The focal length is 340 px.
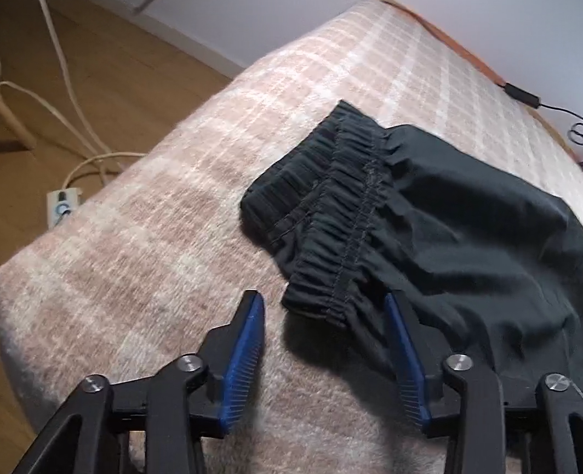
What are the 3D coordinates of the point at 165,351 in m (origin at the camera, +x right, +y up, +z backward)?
(-0.048, -0.043, -0.114)

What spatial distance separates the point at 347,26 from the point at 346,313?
31.0cm

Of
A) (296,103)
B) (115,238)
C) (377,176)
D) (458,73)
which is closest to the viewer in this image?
(115,238)

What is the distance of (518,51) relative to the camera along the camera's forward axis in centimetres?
41.8

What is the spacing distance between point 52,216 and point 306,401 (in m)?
0.492

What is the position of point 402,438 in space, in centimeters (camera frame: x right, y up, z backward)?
(4.8, -9.3, -12.7)

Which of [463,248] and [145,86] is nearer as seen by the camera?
[463,248]

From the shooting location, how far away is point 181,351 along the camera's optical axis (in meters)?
0.116

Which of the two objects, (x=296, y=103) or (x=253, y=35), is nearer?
(x=296, y=103)

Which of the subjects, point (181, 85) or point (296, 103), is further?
point (181, 85)

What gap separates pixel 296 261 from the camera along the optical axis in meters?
0.134

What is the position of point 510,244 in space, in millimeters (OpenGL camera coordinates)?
(138, -7, -179)

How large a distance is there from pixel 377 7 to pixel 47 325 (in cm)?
50.1

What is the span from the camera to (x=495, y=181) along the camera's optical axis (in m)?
0.171

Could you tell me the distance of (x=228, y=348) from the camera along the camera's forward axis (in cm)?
9.0

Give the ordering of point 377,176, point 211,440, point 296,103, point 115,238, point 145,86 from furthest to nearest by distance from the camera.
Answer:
1. point 145,86
2. point 296,103
3. point 377,176
4. point 115,238
5. point 211,440

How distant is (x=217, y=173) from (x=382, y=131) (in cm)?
9.5

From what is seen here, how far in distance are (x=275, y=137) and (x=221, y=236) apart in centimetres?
7.1

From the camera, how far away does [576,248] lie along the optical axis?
0.194m

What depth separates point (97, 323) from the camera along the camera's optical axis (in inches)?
4.28

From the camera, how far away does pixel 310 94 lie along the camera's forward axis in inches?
8.46

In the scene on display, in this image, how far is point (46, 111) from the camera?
1.634 ft

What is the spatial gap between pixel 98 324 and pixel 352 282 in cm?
10.2
